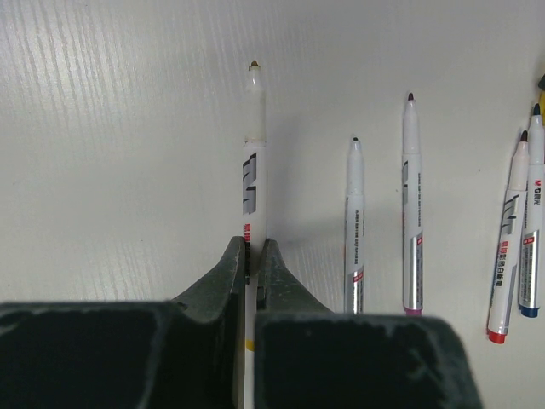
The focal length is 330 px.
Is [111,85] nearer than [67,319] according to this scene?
No

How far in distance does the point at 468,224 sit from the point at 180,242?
17.2cm

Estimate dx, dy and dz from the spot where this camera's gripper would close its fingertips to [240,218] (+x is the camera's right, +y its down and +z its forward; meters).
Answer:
(-0.018, -0.012, 0.030)

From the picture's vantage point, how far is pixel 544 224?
207mm

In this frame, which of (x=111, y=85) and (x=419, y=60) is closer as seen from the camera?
(x=111, y=85)

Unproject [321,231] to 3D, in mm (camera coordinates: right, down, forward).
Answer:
(28, 14, 188)

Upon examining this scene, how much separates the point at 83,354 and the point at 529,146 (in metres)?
0.248

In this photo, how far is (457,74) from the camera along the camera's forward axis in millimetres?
188

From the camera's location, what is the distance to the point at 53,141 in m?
0.159

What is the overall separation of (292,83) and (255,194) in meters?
0.072

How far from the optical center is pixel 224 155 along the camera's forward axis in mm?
173

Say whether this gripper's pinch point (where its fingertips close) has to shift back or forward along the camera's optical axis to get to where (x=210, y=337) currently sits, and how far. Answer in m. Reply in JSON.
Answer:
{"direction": "back", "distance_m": 0.100}

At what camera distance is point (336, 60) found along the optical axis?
0.574 feet

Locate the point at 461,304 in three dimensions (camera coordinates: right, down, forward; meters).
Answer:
(0.123, 0.063, 0.213)

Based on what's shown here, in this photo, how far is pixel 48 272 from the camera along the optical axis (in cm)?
16.7

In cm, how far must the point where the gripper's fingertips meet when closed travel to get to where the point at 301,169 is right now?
5.2

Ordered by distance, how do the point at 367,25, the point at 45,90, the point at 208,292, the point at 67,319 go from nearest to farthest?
the point at 67,319
the point at 208,292
the point at 45,90
the point at 367,25

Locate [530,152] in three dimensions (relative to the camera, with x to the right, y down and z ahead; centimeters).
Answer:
(15.7, -3.3, 20.0)

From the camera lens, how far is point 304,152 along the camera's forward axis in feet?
0.590

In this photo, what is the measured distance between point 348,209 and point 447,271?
0.079 m

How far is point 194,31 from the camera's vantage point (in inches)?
6.36

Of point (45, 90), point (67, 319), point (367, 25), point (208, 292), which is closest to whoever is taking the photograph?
point (67, 319)

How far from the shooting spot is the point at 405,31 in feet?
0.587

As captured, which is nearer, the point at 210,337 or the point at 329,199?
the point at 210,337

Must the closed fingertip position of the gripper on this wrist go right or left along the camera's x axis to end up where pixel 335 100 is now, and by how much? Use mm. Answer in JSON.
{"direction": "right", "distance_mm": 33}

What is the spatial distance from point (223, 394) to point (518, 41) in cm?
23.7

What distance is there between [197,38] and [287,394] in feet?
0.558
